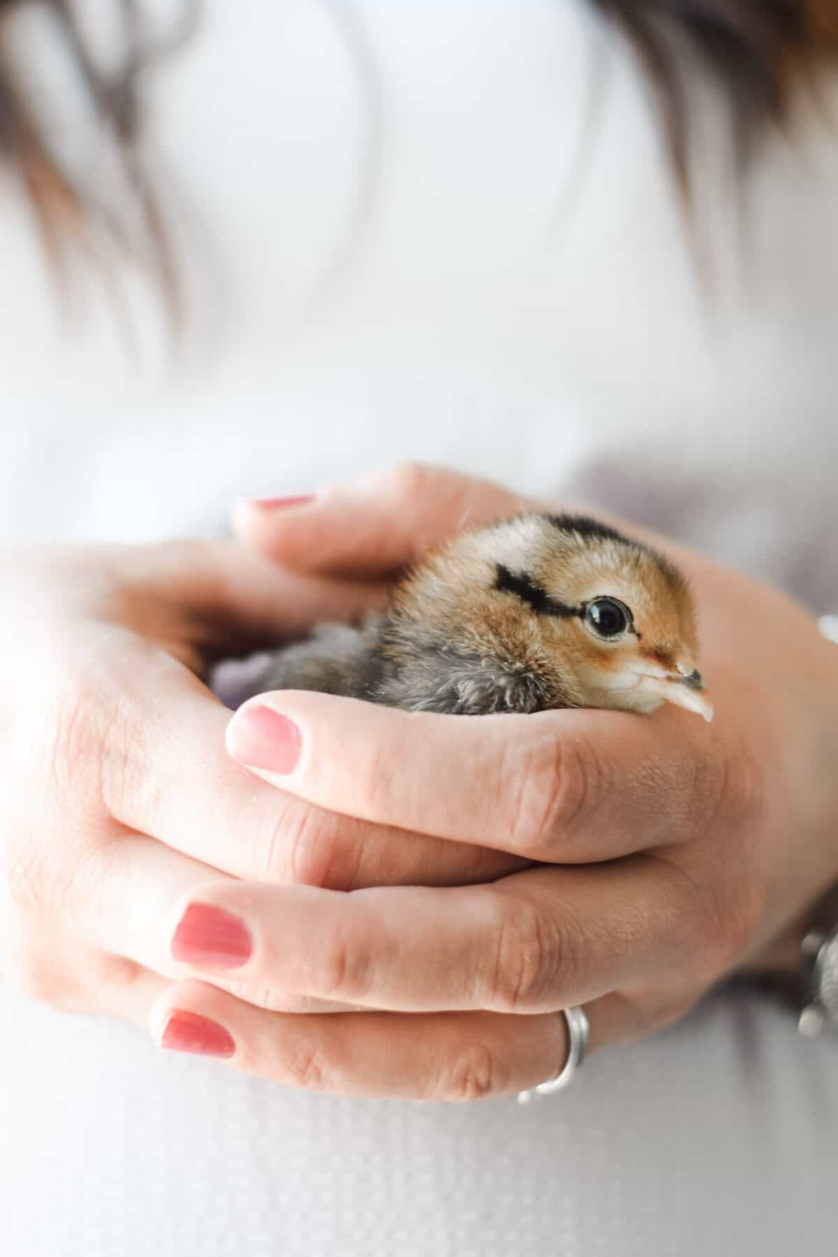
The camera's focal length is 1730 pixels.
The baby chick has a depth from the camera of 25 cm.
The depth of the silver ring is 26 cm.
